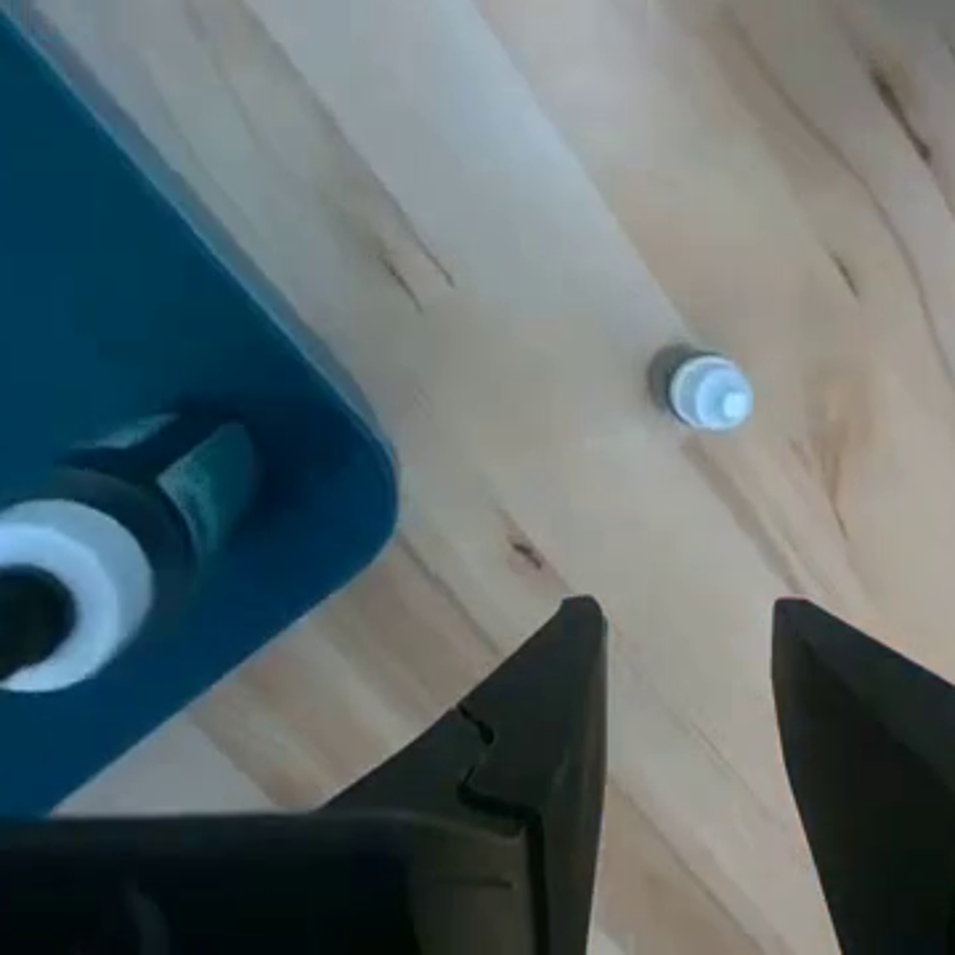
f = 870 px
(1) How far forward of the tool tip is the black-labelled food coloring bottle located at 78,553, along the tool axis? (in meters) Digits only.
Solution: 0.020
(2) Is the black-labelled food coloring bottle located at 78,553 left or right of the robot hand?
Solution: left
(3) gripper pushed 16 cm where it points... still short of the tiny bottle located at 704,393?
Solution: No.
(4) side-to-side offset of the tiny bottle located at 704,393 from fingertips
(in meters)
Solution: 0.012 to the right
